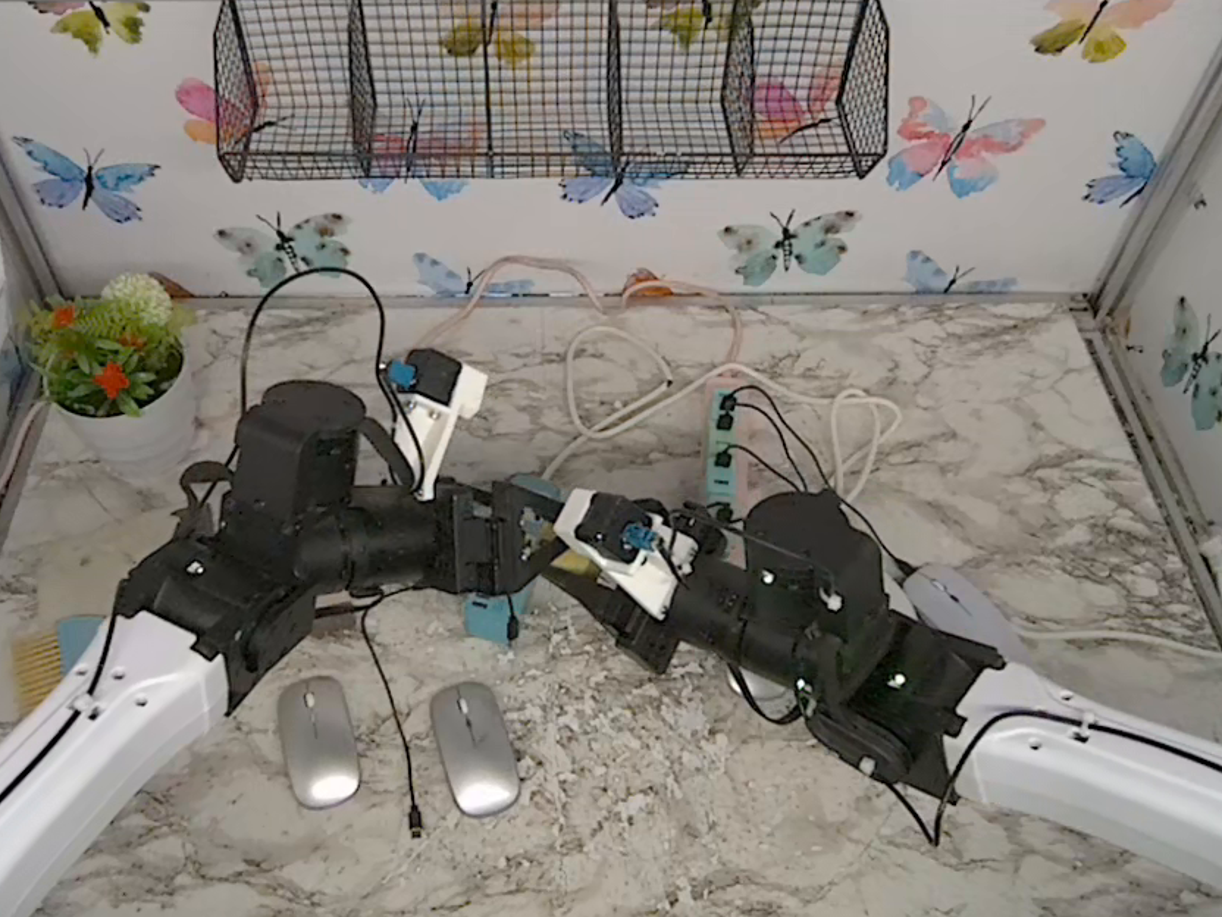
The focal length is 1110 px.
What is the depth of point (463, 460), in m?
1.10
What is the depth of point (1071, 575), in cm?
102.1
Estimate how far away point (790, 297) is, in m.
1.27
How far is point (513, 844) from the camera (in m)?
0.87
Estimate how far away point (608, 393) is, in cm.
116.1
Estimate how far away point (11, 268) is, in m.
1.19
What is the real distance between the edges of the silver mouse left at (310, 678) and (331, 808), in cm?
10.7
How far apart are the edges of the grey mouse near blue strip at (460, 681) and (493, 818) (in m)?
0.11
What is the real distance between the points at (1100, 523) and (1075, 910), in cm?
36.9
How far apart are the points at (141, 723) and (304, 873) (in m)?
0.41
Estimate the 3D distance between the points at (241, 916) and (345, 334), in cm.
60.2
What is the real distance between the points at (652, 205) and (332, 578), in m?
0.68
